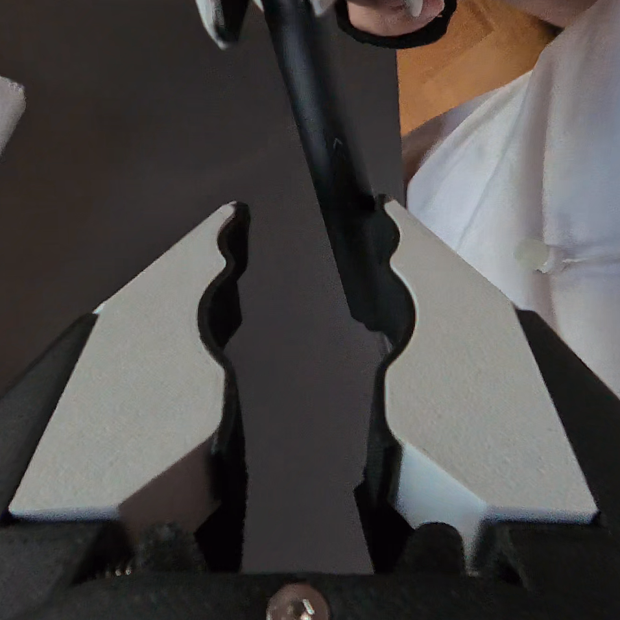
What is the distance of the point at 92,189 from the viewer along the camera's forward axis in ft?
0.654

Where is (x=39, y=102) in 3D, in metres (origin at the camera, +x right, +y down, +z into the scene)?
(-0.104, -0.082, 0.195)

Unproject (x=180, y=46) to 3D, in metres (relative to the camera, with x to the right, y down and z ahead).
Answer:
(-0.059, -0.123, 0.228)

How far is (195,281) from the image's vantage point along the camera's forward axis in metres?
0.102

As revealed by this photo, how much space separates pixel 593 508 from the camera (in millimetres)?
66

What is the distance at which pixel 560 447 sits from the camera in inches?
2.85

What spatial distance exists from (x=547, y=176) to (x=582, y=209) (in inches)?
1.02

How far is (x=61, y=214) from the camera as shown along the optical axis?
0.193 metres

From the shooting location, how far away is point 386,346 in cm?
25.0

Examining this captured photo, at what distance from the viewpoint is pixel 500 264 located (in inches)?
9.48

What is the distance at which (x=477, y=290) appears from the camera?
0.098 metres

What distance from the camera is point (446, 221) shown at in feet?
0.878

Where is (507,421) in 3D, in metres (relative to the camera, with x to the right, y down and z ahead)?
(0.028, 0.015, 0.075)
